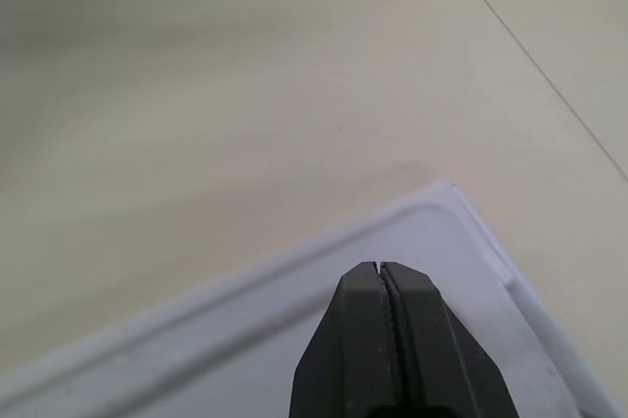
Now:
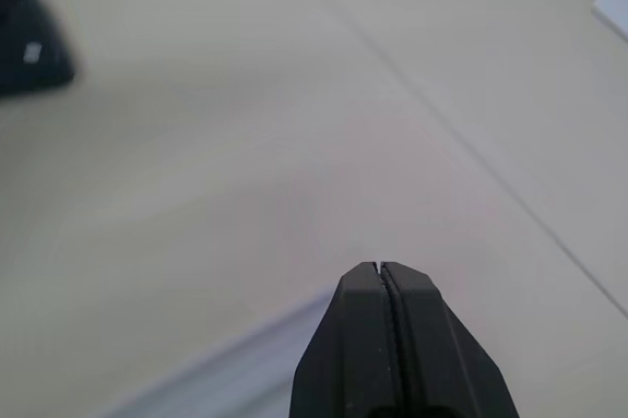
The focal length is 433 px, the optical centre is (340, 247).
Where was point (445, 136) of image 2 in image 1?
[529, 58]
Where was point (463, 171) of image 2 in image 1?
[546, 99]
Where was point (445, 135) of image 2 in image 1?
[529, 57]
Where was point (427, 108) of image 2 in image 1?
[512, 25]
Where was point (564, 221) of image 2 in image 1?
out of view
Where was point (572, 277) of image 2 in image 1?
out of view
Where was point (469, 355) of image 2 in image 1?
on the gripper
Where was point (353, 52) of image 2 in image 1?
out of view
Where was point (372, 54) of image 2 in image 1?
out of view
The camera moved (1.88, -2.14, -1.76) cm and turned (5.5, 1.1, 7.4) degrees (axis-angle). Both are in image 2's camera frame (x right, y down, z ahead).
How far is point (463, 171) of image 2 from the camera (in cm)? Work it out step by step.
Same point in image 1: (546, 99)
Lens distortion: small
Corrected for the turn = (546, 99) rotated by (-5.5, -1.1, -7.4) degrees = (513, 121)
Parallax in x = 513 - 463 = 50 px
Pixels from centre = 513 - 340 = 173 px
Depth = (focal length × move right - pixels from centre × move ahead) / parallax = (433 × 1.88 - 173 × (-1.76)) / 50 = (814.04 - (-304.48)) / 50 = 1118.52 / 50 = 22.4 cm
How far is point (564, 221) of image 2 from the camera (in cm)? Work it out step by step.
Same point in image 1: out of view, so can't triangulate
Estimated depth ≈ 21.7 cm
